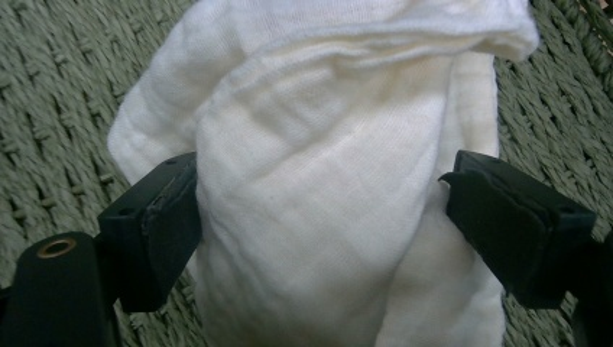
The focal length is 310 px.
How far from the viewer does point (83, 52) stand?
0.390 feet

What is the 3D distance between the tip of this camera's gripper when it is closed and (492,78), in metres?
0.07

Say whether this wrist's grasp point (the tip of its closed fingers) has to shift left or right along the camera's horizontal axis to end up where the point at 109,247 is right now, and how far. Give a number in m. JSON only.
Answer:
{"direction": "left", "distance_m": 0.051}

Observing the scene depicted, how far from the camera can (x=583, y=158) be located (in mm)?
118

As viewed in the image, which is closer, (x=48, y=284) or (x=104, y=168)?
(x=48, y=284)

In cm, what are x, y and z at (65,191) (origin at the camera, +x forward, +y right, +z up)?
(11.4, -8.8, -0.6)

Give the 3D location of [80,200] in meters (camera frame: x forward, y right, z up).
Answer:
(0.114, -0.083, -0.010)

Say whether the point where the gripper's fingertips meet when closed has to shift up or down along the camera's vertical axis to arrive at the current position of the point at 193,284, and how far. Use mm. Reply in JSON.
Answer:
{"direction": "down", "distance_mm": 38}

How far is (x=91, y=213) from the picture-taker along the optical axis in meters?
0.11

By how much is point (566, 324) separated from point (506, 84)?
0.294ft

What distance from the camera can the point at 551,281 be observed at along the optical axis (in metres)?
0.06

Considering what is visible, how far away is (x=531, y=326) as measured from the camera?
0.374ft

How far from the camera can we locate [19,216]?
11.2 cm

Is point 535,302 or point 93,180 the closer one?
point 535,302

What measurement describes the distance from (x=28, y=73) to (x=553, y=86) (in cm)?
19.9

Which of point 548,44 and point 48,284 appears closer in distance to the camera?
point 48,284

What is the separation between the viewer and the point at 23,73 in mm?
117

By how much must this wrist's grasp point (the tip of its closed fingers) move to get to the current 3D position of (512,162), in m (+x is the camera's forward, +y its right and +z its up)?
(0.006, 0.068, 0.006)

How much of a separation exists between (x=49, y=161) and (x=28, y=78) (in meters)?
0.03

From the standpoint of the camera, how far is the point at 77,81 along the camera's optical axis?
118 mm

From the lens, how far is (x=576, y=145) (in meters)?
0.12

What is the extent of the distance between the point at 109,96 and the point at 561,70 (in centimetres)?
17.3

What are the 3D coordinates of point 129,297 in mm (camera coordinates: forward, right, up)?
(67, -38, -26)

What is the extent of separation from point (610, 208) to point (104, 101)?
0.19 m

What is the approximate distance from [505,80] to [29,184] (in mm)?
181
